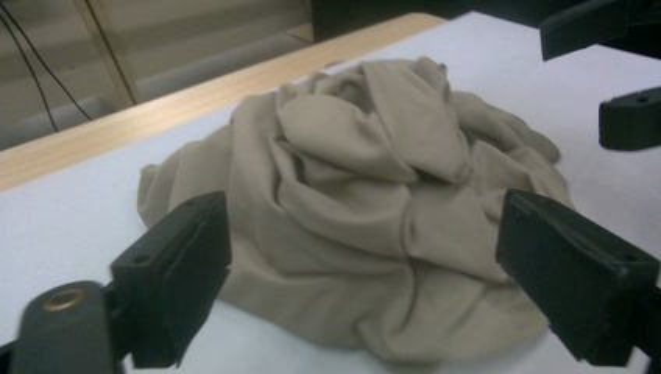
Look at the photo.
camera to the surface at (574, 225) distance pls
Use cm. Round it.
About 7 cm.

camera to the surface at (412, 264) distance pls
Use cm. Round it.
About 15 cm.

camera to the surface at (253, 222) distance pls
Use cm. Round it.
About 17 cm.

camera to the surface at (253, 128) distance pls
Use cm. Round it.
About 19 cm.

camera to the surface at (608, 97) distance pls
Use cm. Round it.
About 33 cm.

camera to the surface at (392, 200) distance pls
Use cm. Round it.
About 14 cm.

